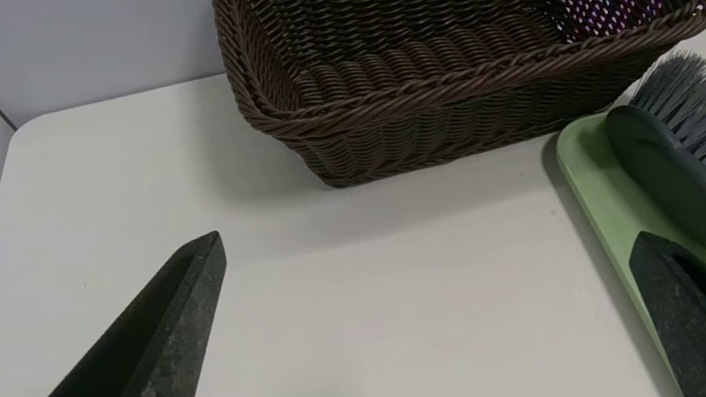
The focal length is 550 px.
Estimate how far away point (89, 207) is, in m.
0.42
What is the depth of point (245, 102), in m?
0.31
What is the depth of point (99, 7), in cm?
42.3
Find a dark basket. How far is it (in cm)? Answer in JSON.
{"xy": [405, 65], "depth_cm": 45.5}
